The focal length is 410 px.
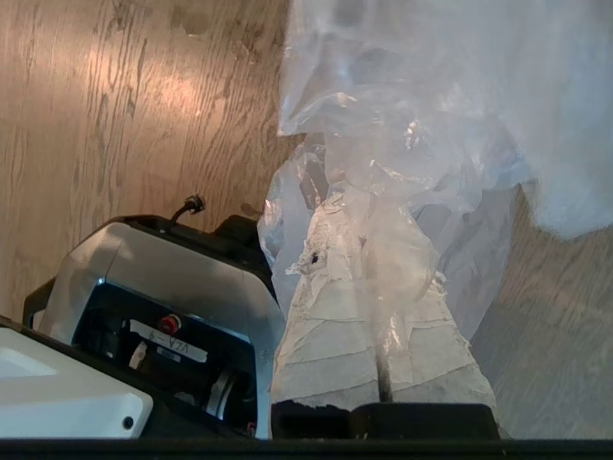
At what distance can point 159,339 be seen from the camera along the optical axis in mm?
624

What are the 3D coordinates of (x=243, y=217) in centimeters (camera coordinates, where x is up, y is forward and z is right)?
(2.2, 74.9, -11.3)

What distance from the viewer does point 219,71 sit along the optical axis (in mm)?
781

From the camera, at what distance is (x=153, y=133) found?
849 mm

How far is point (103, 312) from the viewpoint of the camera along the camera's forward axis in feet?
2.14

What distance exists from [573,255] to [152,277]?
654mm

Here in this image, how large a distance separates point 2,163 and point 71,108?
0.25 m

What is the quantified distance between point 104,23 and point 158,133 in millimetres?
243

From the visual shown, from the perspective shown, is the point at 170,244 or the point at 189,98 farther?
the point at 189,98

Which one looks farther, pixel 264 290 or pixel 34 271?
pixel 34 271

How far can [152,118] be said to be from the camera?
844 mm

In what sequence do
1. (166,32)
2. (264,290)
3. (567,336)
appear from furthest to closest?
(166,32)
(567,336)
(264,290)

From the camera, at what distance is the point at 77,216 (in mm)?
952

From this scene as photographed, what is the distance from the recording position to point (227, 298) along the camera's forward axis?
0.56 meters

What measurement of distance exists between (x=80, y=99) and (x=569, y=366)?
42.40 inches

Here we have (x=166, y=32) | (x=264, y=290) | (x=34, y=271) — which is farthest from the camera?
(x=34, y=271)

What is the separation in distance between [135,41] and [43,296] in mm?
510

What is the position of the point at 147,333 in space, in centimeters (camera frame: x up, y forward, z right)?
(-15.7, 63.1, -24.0)

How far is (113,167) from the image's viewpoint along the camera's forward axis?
2.939 ft

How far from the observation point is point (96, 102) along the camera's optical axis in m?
0.88

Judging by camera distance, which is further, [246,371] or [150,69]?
[150,69]

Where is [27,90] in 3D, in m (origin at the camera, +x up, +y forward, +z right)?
(0.306, 0.925, -0.611)

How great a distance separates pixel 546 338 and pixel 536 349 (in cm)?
2.7
